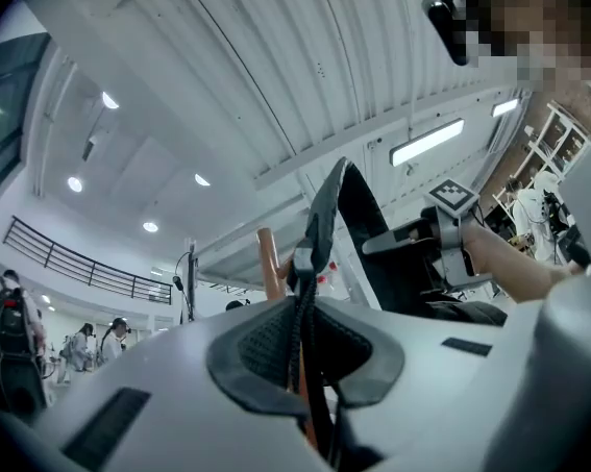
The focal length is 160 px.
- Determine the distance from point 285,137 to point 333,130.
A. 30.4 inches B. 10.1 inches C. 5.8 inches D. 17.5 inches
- D. 17.5 inches
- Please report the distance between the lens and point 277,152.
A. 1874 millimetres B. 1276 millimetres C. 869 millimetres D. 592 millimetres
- B. 1276 millimetres
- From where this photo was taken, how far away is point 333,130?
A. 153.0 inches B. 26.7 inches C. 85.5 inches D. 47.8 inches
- D. 47.8 inches
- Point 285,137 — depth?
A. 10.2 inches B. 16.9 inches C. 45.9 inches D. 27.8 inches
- C. 45.9 inches
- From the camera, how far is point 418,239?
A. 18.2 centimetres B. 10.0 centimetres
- A. 18.2 centimetres
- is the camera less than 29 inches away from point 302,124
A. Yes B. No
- B. No
